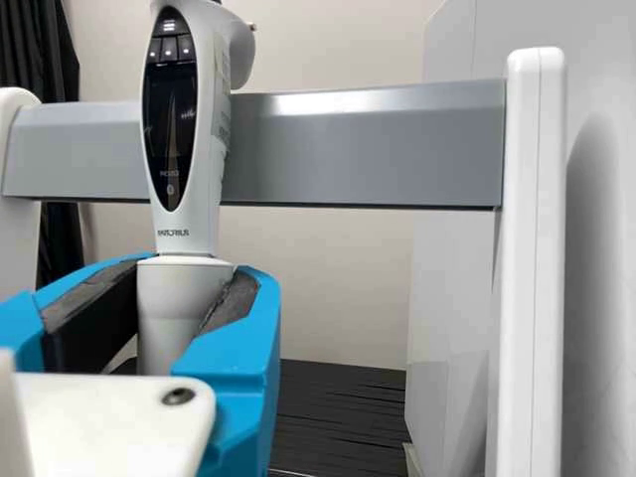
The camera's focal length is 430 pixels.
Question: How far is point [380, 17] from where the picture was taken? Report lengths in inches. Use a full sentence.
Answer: In camera coordinates, point [380, 17] has a depth of 26.7 inches.

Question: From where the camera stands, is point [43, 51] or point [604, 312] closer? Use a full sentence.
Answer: Of point [43, 51] and point [604, 312], the shallower in depth is point [604, 312].

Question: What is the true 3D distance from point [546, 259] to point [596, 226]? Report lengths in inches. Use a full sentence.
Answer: Point [546, 259] and point [596, 226] are 1.6 inches apart.

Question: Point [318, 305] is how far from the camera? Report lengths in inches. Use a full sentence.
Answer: Point [318, 305] has a depth from the camera of 29.7 inches.

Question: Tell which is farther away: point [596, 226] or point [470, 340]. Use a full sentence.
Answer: Between point [596, 226] and point [470, 340], the more distant from the lens is point [470, 340].

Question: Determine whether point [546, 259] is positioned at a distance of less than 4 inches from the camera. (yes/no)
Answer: no

